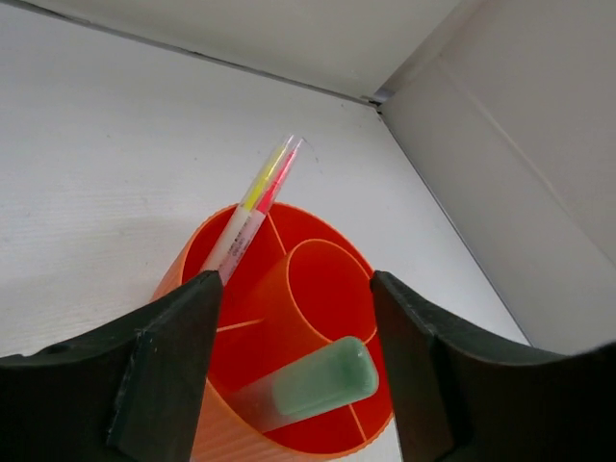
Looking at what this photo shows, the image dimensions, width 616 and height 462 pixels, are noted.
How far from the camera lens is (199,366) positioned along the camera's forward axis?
0.122 m

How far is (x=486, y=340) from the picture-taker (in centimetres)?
7.8

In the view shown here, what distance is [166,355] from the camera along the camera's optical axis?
0.095 meters

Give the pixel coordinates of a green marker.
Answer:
[318,385]

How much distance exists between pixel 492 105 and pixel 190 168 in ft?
1.901

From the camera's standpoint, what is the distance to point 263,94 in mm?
501

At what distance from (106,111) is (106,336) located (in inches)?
11.99

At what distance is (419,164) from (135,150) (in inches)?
23.25

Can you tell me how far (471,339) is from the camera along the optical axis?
0.078m

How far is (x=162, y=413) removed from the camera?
9.2 cm

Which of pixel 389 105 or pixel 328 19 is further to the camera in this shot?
pixel 389 105

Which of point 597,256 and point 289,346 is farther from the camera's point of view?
point 597,256

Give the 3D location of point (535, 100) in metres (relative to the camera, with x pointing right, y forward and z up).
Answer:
(0.380, 0.630, 0.230)

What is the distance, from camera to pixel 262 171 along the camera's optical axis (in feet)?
0.746

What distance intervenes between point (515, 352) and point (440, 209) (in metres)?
0.621

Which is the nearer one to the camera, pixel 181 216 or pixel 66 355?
pixel 66 355

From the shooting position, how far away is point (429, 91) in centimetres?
76.1

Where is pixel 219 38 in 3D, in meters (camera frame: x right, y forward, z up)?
(-0.118, 0.483, 0.255)

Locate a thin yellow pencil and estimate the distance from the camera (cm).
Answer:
[265, 183], 22.4 cm
